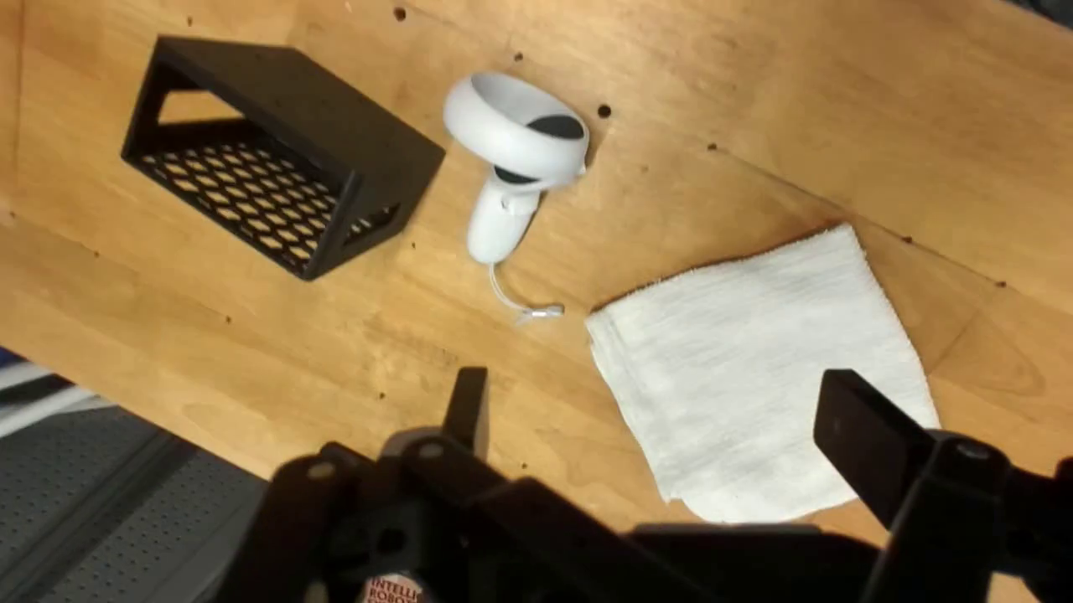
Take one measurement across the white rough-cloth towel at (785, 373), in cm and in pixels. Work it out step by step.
True span ≈ 20.7 cm
Edges: (640, 446), (897, 318)
Span in the image = √((897 − 640)² + (446 − 318)²) = 287 px
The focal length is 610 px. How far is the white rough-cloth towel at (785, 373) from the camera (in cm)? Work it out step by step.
Distance from the camera = focal length × true span / span in the image = 610 × 20.7 / 287 = 44.0 cm
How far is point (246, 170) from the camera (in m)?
0.422
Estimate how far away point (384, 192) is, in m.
0.386
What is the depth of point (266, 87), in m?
0.363
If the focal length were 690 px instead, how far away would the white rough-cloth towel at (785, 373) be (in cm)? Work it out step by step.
Distance from the camera = focal length × true span / span in the image = 690 × 20.7 / 287 = 49.8 cm
